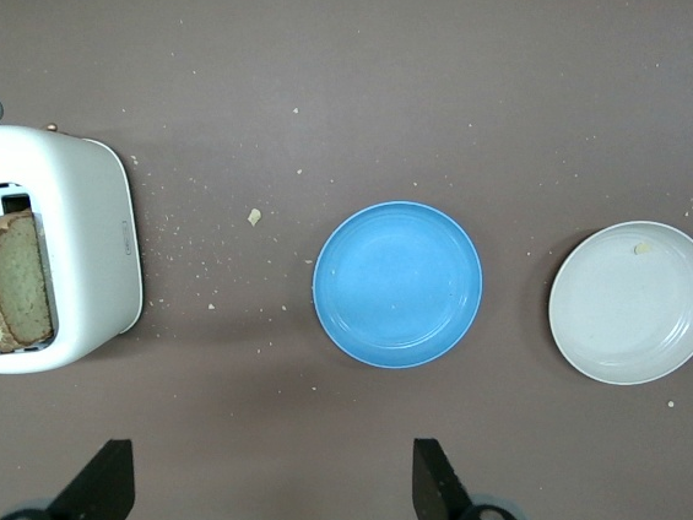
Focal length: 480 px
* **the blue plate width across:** 0.20 m.
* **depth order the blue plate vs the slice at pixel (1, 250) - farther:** The blue plate.
